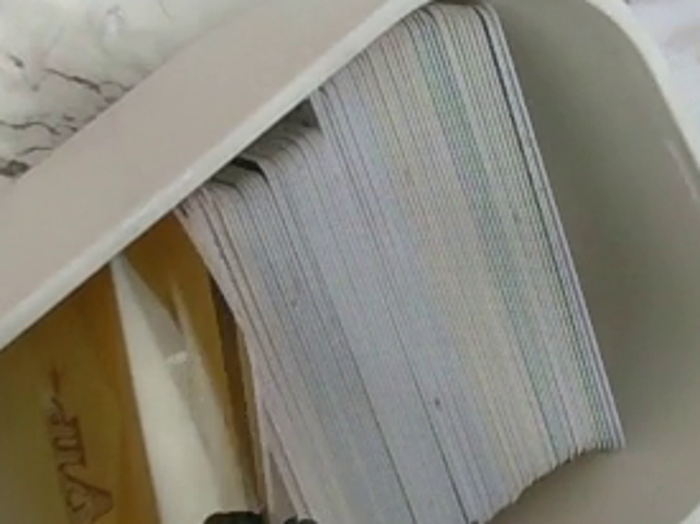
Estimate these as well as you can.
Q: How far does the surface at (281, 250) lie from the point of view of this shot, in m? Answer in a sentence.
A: The depth of the surface at (281, 250) is 0.169 meters.
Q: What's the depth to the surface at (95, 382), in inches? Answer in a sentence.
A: From the viewpoint of this photo, the surface at (95, 382) is 8.0 inches away.
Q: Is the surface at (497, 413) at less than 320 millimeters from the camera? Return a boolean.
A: true
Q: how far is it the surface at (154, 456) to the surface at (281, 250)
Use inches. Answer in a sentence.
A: The surface at (154, 456) and the surface at (281, 250) sit about 2.7 inches from each other.
